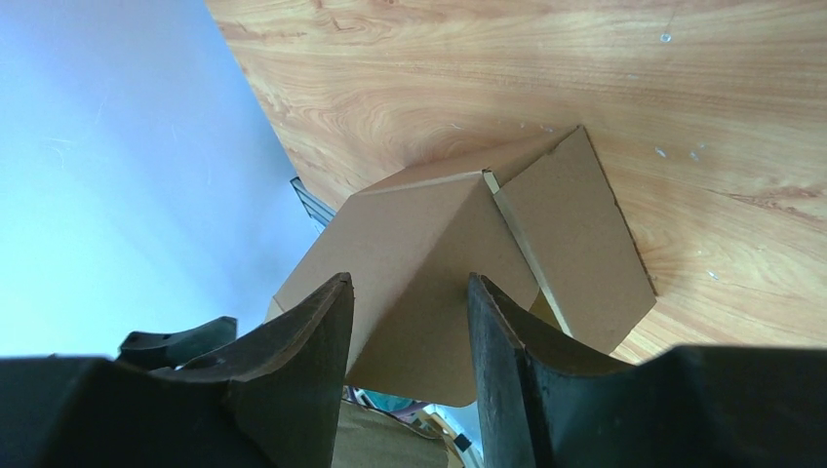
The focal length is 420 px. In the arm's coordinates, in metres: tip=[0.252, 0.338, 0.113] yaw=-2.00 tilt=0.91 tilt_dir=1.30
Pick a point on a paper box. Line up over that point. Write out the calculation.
Paper box: at (503, 212)
Where the gripper would land: (392, 282)
Offset right in the image ≈ 0.006 m
Offset up in the image ≈ 0.006 m
Image right, in the arm's axes = (cos(yaw), sin(yaw)) = (cos(-2.00), sin(-2.00)) = (-0.416, -0.909)
Image up, in the arm's axes = (-sin(yaw), cos(yaw)) = (0.909, -0.416)
Move = offset right * image right + offset up * image up = 0.006 * (-0.416, -0.909) + 0.006 * (0.909, -0.416) = (0.003, -0.008) m
Target = tip + move = (0.252, 0.338) + (0.003, -0.008) = (0.255, 0.330) m
Distance to move = sqrt(0.003^2 + (-0.008)^2) = 0.009 m
Lined up before the move (within 0.02 m)? 0.009 < 0.02, so yes
